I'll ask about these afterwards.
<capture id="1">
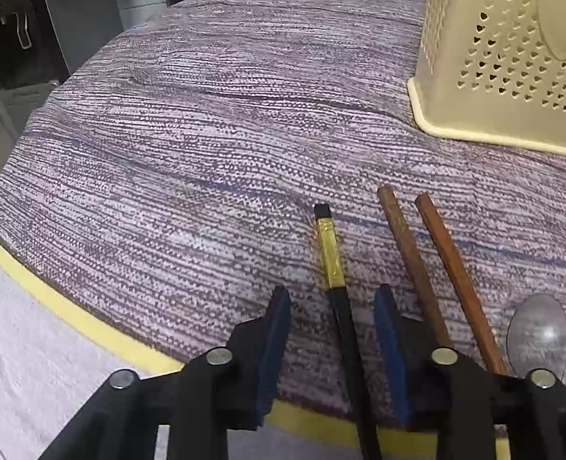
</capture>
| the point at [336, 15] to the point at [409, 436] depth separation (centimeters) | 17.2 |
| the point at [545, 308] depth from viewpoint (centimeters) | 10.2 |
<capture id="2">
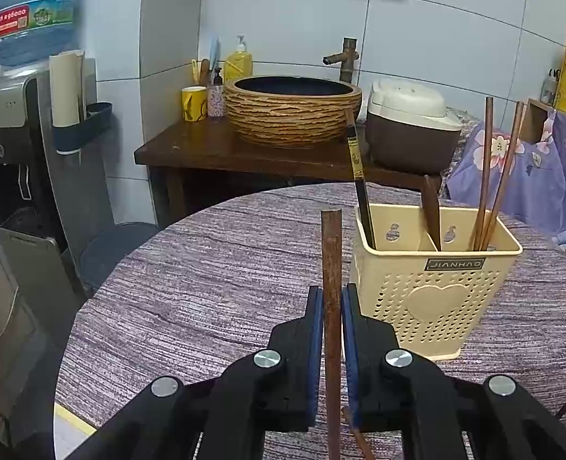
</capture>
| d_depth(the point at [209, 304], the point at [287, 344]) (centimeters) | 29.8 |
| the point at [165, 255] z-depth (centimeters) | 45.5 |
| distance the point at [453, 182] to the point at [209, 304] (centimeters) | 63.9 |
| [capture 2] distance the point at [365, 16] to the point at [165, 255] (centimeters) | 99.5 |
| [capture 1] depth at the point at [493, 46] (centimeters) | 11.9 |
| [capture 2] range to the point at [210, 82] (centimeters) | 105.6 |
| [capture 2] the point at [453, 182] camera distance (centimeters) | 72.5 |
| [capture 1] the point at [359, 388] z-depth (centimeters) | 11.0 |
